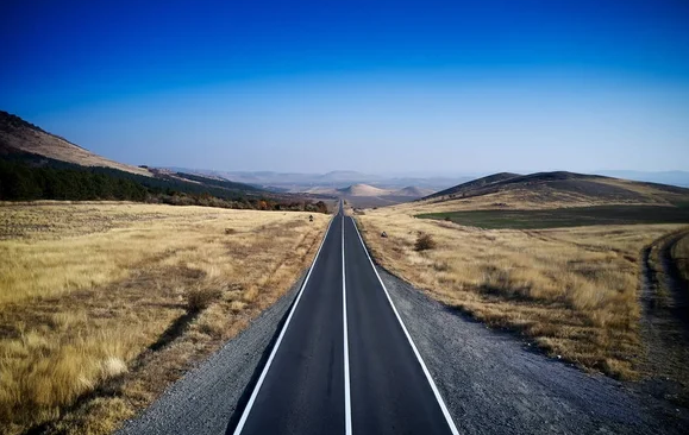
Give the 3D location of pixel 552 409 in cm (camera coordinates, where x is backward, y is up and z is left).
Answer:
(-852, -481, -520)

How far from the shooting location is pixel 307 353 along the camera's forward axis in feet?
36.4

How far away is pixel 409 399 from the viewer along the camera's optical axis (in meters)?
8.56

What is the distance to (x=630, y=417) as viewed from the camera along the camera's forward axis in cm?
822

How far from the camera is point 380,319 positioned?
1493 centimetres

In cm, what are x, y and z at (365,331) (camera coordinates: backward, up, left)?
(-1338, -449, -84)

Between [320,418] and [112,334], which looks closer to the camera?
[320,418]

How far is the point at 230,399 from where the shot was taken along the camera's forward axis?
835 centimetres

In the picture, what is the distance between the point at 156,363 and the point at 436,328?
411 inches

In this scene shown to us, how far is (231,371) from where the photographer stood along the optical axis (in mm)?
9860

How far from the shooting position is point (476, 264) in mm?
27687

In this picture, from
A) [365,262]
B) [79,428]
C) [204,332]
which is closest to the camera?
[79,428]

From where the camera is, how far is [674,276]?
75.6ft

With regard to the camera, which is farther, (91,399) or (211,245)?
(211,245)

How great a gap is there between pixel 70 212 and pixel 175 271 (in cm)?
4069

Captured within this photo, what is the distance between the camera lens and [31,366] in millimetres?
9004

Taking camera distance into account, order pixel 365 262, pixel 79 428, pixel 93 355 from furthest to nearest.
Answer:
pixel 365 262 > pixel 93 355 > pixel 79 428

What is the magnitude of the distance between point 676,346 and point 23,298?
26087 millimetres

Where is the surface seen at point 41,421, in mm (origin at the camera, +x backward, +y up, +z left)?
(-7054, -4265, 6331)

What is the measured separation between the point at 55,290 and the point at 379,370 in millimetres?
15717

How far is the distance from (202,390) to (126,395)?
171cm

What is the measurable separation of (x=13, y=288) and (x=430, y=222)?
212 feet
